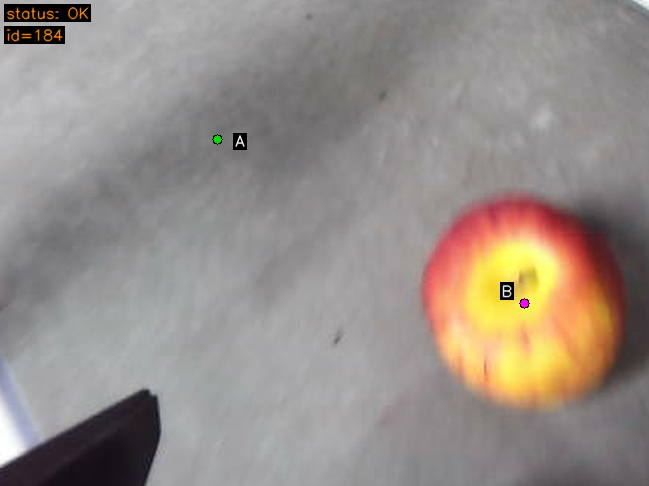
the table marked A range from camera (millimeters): 378
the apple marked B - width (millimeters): 72
